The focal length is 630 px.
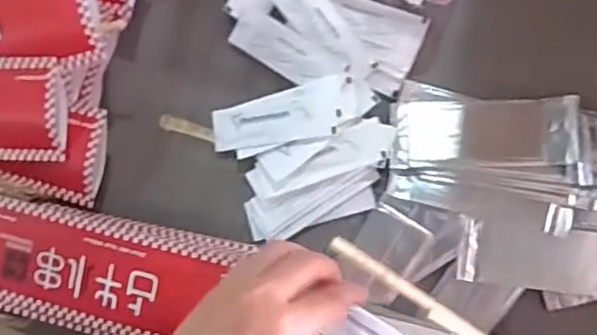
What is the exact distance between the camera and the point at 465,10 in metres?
0.47

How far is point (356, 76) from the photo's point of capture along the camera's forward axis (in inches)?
18.17

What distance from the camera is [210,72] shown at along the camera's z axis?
497 millimetres

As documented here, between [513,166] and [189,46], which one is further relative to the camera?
[189,46]

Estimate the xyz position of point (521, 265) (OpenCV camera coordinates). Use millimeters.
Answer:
(151, 68, 437)

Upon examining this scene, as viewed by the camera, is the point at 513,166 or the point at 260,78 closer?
the point at 513,166

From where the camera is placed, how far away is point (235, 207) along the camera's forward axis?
47.2 cm

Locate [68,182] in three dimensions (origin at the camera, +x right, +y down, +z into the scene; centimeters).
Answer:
(-17.2, 1.2, 46.2)

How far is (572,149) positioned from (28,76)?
378 millimetres

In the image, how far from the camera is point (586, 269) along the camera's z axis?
0.43m

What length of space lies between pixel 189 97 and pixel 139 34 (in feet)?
0.20

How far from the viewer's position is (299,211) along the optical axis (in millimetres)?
459

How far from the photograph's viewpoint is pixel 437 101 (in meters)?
0.46

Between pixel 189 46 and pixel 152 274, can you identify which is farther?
pixel 189 46

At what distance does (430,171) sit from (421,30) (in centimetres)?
10.0

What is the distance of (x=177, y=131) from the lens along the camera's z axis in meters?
0.48

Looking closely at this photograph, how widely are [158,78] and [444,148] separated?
22.0 centimetres

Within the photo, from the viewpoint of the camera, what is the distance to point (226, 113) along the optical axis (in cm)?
47.5

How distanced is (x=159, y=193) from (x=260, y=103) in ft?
0.34

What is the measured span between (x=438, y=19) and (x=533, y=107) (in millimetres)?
90

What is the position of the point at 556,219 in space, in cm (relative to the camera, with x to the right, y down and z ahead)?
(17.3, 3.7, 43.8)
